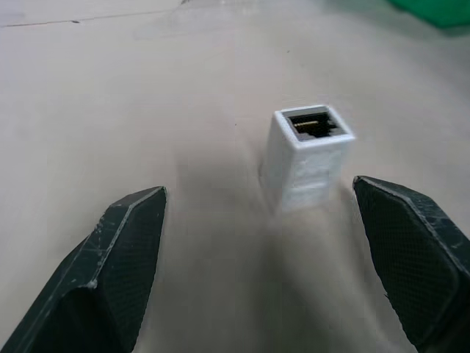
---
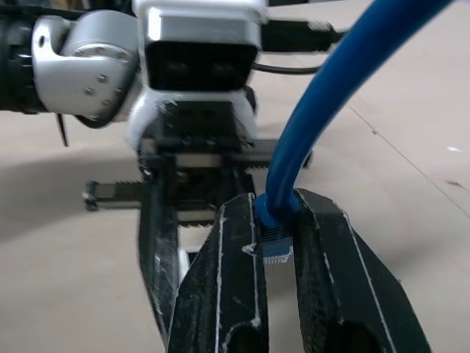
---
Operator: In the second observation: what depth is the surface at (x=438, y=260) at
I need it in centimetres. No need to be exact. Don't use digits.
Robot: Twenty-four centimetres
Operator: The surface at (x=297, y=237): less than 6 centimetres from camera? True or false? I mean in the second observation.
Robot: False
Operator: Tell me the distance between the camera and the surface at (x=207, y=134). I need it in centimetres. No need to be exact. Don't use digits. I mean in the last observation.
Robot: Sixteen centimetres
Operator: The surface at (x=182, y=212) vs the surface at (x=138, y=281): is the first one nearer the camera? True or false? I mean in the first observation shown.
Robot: False
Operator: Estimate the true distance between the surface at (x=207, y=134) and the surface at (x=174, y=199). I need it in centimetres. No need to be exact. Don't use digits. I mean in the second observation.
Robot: Three centimetres
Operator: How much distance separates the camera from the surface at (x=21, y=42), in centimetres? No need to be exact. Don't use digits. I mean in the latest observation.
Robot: Twenty centimetres
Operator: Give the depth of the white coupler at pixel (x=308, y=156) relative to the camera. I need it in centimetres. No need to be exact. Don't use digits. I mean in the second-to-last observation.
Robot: Nine centimetres
